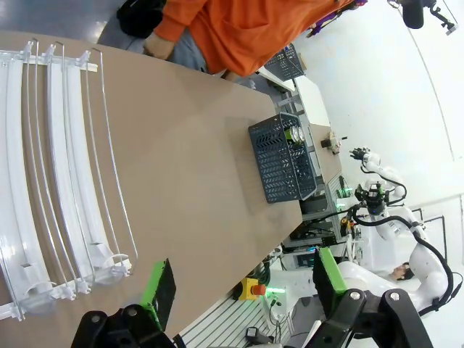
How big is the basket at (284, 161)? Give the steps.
Physical span: about 27.1 cm
Edge pixels: (272, 117), (293, 200)
Span in the image = sqrt((293 - 272)^2 + (200 - 117)^2) = 86 px
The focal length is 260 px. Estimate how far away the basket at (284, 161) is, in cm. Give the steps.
Depth = focal length * physical span / span in the image = 260 * 27.1 / 86 = 81.9 cm
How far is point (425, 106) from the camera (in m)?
3.047
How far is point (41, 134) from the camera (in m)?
0.320
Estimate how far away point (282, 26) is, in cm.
64.2
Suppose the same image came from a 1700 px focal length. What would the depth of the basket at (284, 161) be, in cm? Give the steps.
Depth = focal length * physical span / span in the image = 1700 * 27.1 / 86 = 535.7 cm
